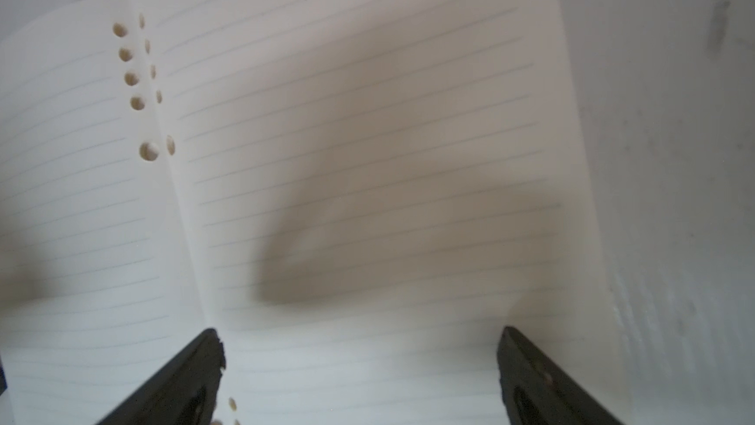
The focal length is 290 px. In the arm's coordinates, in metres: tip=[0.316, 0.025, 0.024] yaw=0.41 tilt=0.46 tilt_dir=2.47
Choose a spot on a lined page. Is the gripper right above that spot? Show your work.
Lined page: at (73, 220)
Where the gripper would land: (362, 317)
Gap right in the image ≈ -0.141 m
Gap up in the image ≈ 0.030 m
Image right, in the arm's axes = (cos(yaw), sin(yaw)) = (cos(0.41), sin(0.41)) = (0.917, 0.399)
Image up, in the arm's axes = (-sin(yaw), cos(yaw)) = (-0.399, 0.917)
Move = gap right × image right + gap up × image up = -0.141 × (0.917, 0.399) + 0.030 × (-0.399, 0.917) = (-0.141, -0.029) m
Goal = tip + move = (0.316, 0.025) + (-0.141, -0.029) = (0.175, -0.004) m
Length of the move = √((-0.141)² + (-0.029)²) = 0.144 m
Lined up (within 0.02 m)? 0.144 ≥ 0.02, so no
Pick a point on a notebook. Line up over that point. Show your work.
Notebook: at (270, 147)
Where the gripper would land: (362, 317)
Gap right in the image ≈ -0.036 m
Gap up in the image ≈ 0.062 m
Image right, in the arm's axes = (cos(yaw), sin(yaw)) = (cos(0.41), sin(0.41)) = (0.917, 0.399)
Image up, in the arm's axes = (-sin(yaw), cos(yaw)) = (-0.399, 0.917)
Move = gap right × image right + gap up × image up = -0.036 × (0.917, 0.399) + 0.062 × (-0.399, 0.917) = (-0.058, 0.042) m
Goal = tip + move = (0.316, 0.025) + (-0.058, 0.042) = (0.258, 0.067) m
Length of the move = √((-0.058)² + 0.042²) = 0.072 m
Already lined up (within 0.02 m)? 0.072 ≥ 0.02, so no
